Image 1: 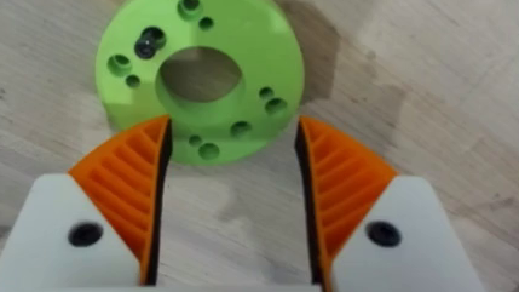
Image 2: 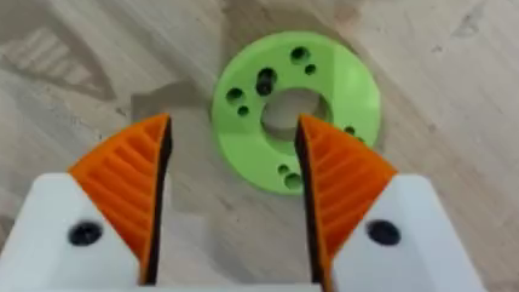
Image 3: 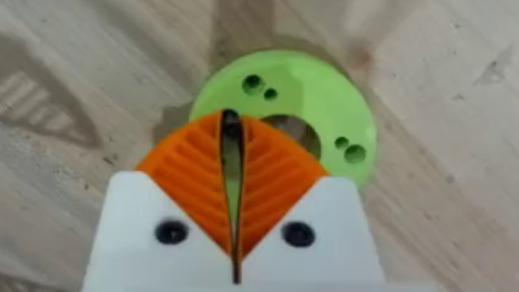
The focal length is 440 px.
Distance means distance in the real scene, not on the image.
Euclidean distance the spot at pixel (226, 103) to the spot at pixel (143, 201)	68mm.
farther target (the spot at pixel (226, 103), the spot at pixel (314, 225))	The spot at pixel (226, 103).
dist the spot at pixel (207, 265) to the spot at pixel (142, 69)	117mm.
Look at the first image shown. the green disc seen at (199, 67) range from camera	198mm.
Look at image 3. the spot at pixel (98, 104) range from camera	214mm.
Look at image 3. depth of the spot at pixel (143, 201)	144mm.
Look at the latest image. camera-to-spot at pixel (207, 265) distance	124mm.
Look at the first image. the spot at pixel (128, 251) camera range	139mm.
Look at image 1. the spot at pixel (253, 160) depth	240mm.
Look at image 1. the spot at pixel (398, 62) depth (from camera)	212mm.
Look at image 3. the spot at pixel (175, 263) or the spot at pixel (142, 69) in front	The spot at pixel (175, 263).
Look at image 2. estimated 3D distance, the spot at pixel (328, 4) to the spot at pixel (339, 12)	7mm.
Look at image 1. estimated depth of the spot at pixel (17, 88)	203mm.
